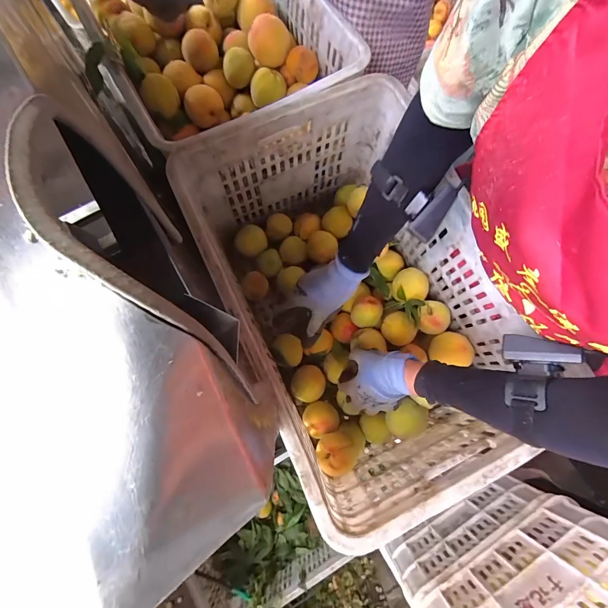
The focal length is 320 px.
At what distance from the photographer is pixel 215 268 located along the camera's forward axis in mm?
390

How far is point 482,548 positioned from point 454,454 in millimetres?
322

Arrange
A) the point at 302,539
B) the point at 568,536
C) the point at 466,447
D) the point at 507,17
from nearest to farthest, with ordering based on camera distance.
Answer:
the point at 507,17
the point at 466,447
the point at 568,536
the point at 302,539

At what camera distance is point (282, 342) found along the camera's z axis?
616mm

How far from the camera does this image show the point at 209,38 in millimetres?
599

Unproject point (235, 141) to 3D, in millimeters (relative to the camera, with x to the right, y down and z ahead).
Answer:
(-95, -226, 444)

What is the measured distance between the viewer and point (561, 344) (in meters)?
0.333

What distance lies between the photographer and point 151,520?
0.245 ft

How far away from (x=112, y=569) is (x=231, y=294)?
0.324 m

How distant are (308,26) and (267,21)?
0.074m

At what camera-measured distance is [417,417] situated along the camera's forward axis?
20.54 inches

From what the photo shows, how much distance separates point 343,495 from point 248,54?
75.9cm

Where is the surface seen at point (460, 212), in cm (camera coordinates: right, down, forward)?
(21.4, -12.5, 43.7)

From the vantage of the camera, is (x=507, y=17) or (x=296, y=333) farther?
(x=296, y=333)

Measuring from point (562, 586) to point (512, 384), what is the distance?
365mm

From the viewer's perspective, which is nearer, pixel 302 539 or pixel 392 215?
pixel 392 215

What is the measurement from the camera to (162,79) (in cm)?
55.5

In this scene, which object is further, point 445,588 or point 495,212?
point 445,588

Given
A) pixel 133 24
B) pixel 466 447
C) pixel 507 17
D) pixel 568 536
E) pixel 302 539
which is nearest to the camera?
pixel 507 17

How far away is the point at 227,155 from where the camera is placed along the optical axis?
1.497 feet

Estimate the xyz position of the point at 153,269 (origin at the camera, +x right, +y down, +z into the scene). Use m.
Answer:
(-0.140, -0.032, 0.296)

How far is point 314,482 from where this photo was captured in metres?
0.342

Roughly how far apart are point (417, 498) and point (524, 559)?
1.149 ft
